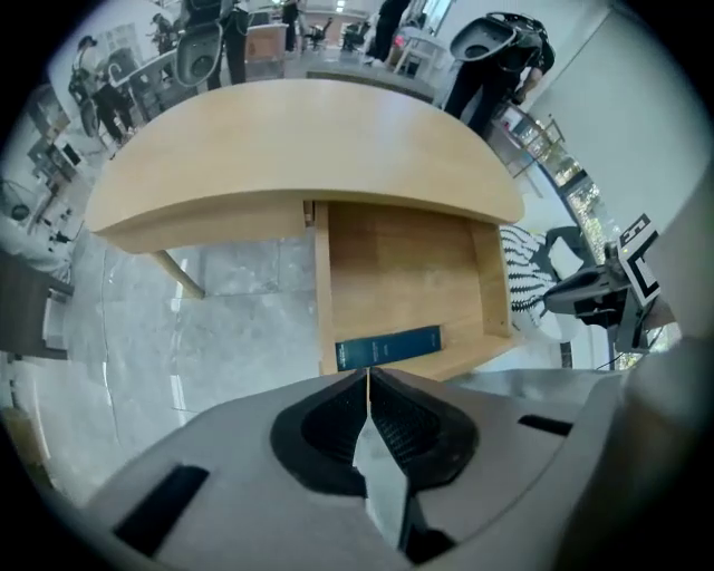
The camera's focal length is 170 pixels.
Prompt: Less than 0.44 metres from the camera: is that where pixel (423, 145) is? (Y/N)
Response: Y

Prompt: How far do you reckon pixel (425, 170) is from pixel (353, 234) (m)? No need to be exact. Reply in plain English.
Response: From pixel (425, 170) to pixel (353, 234) it is 0.14 metres.

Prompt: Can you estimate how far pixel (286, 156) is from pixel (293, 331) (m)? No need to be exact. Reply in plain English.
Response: Measured in 3D, the distance from pixel (293, 331) to pixel (286, 156) is 0.48 metres.

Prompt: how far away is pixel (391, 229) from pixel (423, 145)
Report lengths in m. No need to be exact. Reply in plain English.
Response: The direct distance between pixel (423, 145) and pixel (391, 229) works out to 0.15 metres.

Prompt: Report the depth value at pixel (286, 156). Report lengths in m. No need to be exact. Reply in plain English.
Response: The range from the camera to pixel (286, 156) is 0.15 metres.

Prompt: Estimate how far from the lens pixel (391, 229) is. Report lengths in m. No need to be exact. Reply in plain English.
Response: The image puts pixel (391, 229) at a depth of 0.27 metres.

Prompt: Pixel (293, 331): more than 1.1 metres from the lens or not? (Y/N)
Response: N

